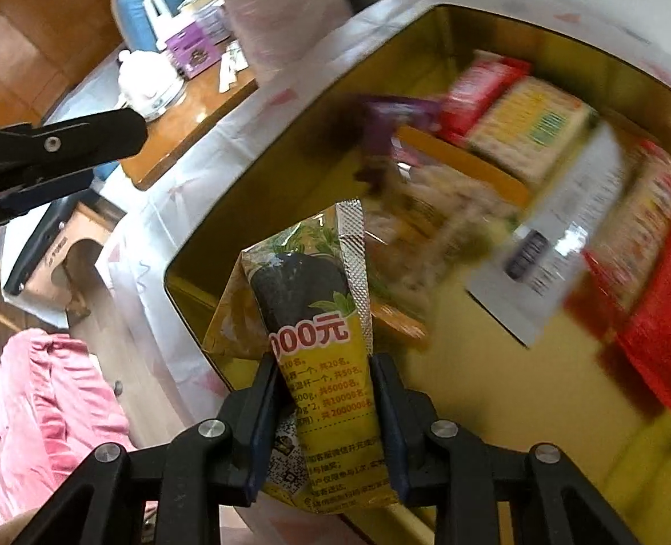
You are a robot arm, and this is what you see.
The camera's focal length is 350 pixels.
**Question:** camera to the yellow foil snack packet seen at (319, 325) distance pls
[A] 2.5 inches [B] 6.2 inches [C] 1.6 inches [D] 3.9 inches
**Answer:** [D] 3.9 inches

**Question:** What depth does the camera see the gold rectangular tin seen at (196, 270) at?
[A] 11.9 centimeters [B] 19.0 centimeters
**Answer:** [B] 19.0 centimeters

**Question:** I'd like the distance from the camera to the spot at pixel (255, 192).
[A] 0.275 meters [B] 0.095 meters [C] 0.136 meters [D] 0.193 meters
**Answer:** [D] 0.193 meters

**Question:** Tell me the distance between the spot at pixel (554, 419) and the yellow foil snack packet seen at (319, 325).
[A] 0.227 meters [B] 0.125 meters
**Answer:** [B] 0.125 meters

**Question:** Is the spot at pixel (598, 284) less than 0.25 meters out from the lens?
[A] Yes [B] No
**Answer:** [A] Yes

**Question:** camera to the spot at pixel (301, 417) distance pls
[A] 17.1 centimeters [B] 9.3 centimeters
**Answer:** [B] 9.3 centimeters

